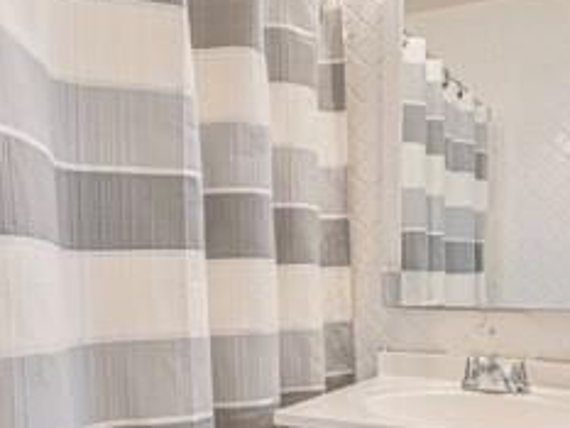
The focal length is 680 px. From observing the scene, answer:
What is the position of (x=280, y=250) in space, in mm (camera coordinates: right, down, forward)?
(1, 85, 1518)

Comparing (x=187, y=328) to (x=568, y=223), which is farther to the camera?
(x=568, y=223)

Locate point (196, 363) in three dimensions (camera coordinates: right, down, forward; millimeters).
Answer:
(-137, 251, 1149)

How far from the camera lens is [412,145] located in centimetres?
173

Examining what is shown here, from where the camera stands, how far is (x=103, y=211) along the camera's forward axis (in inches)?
43.4

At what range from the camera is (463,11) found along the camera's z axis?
166 centimetres

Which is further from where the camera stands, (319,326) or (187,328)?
(319,326)

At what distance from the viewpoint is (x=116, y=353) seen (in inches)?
43.1

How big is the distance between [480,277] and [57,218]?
3.21 ft

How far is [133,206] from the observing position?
112 cm

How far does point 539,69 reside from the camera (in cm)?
154

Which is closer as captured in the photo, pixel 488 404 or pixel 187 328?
pixel 187 328

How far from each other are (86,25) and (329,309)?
2.88 feet

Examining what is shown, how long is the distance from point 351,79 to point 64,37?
89 cm

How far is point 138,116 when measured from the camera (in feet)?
3.75

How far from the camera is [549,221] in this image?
4.90ft

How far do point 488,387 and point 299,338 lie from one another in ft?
1.41

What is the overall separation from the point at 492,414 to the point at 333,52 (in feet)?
3.26

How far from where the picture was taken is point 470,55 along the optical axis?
164cm

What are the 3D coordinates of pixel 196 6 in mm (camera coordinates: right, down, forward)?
(-157, -399, 1413)

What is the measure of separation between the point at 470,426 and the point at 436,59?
2.94ft
